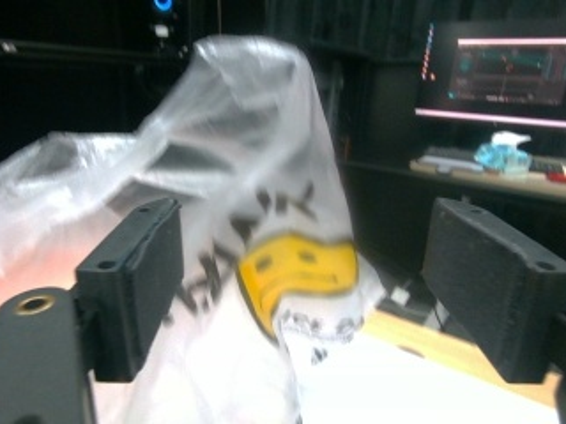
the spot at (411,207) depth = 179.2 cm.
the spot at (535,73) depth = 132.7 cm.
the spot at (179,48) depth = 148.2 cm.
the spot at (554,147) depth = 152.5 cm.
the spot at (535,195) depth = 96.2 cm.
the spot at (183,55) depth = 149.3 cm.
